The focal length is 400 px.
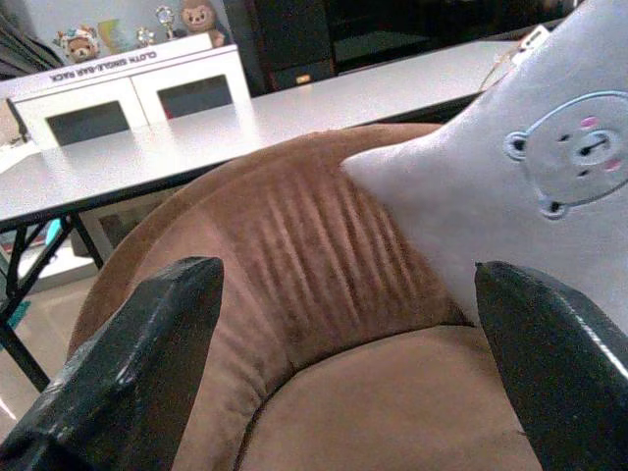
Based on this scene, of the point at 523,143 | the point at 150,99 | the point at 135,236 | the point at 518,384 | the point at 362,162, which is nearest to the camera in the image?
the point at 518,384

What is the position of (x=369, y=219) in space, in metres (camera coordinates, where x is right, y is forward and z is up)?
(0.090, 0.707, 0.029)

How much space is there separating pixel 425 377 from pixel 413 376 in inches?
0.74

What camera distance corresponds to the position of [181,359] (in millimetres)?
75

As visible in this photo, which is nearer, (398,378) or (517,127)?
(517,127)

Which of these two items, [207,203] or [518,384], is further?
[207,203]

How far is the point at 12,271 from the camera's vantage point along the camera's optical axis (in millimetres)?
899

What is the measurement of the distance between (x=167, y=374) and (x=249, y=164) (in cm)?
67.2

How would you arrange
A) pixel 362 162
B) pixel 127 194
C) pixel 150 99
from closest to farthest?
1. pixel 362 162
2. pixel 127 194
3. pixel 150 99

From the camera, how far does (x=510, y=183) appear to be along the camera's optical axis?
1.041 feet

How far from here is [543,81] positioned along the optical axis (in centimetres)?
28.8

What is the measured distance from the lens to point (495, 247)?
0.349 meters

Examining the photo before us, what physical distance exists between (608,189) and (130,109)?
1335 millimetres

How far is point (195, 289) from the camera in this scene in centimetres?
8.2

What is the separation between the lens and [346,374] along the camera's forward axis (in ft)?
2.277

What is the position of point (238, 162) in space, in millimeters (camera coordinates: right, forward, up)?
(-145, 727, 134)

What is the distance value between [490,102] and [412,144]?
7.9 cm

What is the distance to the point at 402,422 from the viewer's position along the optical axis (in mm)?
578

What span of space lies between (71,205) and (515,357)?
2.759 feet

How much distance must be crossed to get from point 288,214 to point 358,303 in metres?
0.202

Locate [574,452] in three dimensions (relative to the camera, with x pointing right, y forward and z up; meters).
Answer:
(0.043, 0.066, -0.036)

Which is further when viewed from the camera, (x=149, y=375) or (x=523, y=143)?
(x=523, y=143)

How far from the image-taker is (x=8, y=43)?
133.8cm
